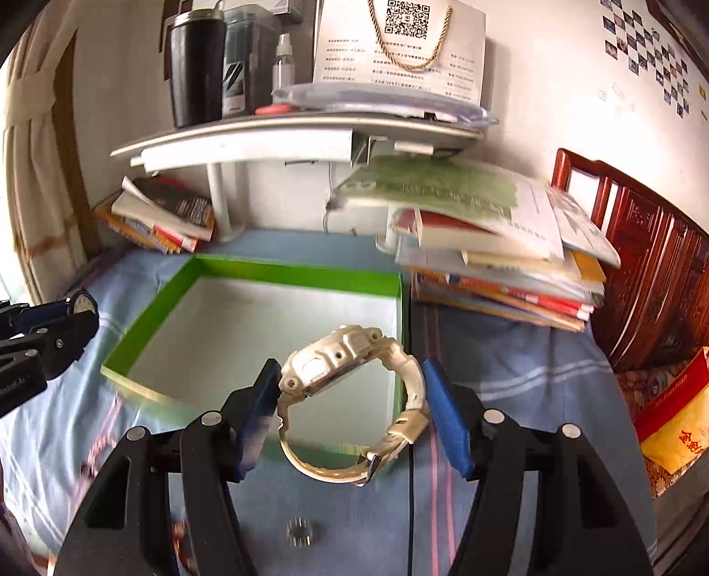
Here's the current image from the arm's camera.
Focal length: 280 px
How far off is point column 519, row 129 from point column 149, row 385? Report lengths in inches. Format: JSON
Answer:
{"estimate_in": 27.4}
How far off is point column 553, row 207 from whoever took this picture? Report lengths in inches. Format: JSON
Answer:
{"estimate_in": 11.3}
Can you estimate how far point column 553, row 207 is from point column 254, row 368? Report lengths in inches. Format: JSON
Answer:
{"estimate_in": 16.3}
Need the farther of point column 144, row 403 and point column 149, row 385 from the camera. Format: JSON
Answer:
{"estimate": "point column 149, row 385"}
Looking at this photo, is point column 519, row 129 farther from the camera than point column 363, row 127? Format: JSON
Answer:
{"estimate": true}
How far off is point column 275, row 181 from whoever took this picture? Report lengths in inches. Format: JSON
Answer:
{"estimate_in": 20.8}
